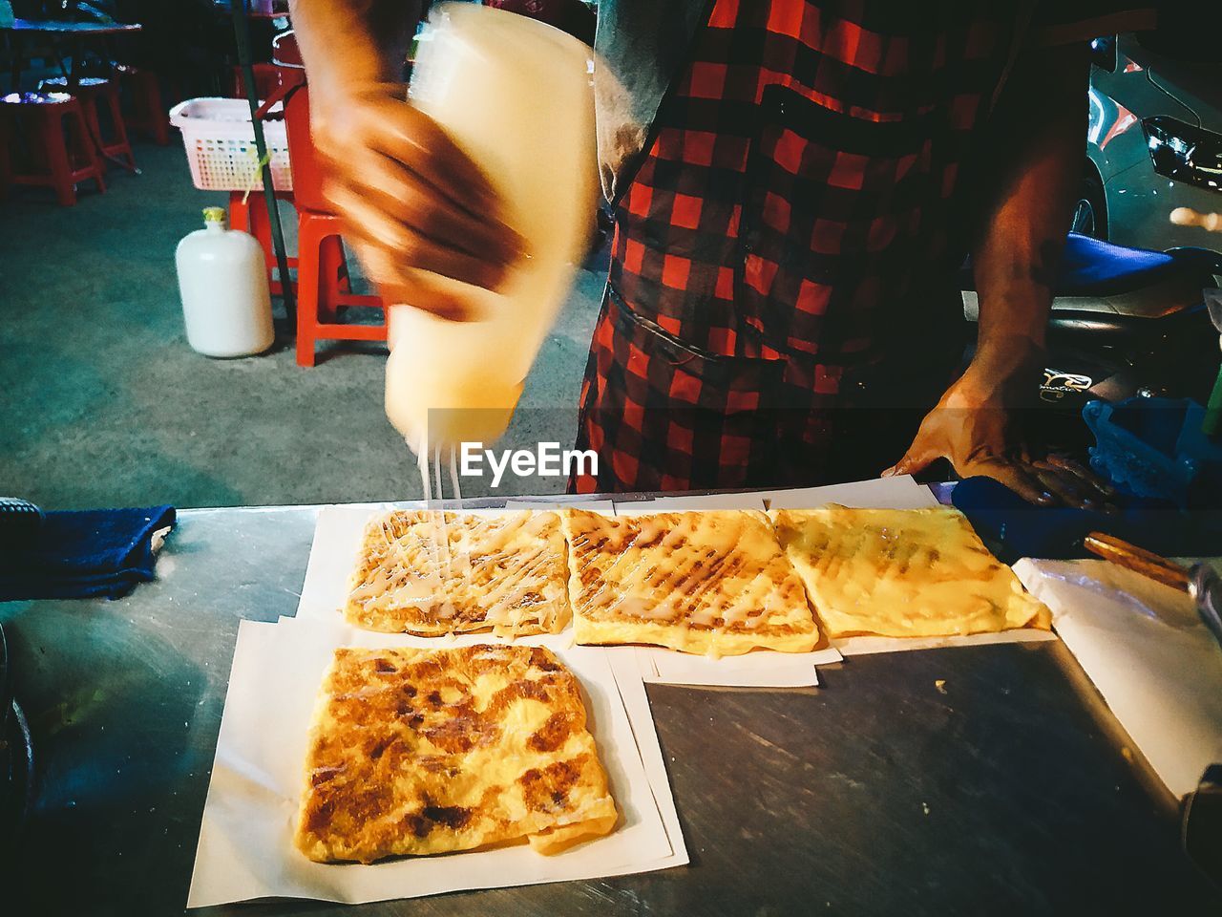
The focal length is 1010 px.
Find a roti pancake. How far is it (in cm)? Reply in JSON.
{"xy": [448, 755], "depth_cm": 50.7}
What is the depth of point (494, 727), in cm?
51.9
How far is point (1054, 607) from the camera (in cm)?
58.6
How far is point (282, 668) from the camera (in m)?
0.537
